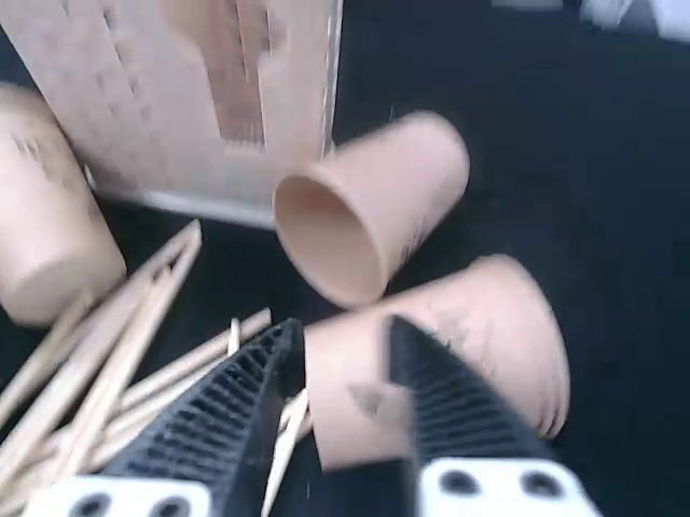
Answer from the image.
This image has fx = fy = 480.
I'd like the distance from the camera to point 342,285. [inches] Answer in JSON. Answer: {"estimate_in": 9.8}
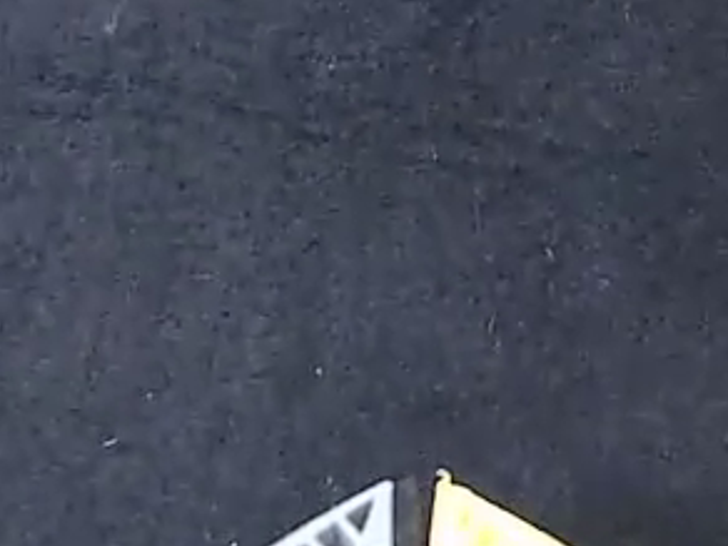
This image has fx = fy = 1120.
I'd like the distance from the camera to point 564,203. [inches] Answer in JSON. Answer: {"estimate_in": 8.7}
